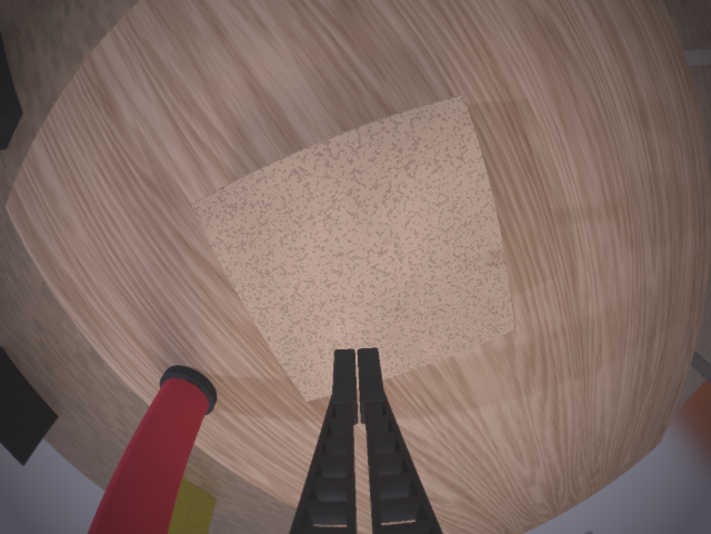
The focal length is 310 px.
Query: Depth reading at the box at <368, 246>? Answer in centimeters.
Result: 21.2 centimetres
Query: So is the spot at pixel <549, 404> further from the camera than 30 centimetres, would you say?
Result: Yes
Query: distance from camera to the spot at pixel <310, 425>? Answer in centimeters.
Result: 41.7 centimetres
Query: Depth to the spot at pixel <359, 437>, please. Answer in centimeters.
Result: 43.3 centimetres
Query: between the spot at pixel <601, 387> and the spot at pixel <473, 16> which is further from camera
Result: The spot at pixel <601, 387>
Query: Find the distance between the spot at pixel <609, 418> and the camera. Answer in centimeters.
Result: 49.9 centimetres
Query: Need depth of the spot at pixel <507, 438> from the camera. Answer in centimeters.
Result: 46.7 centimetres
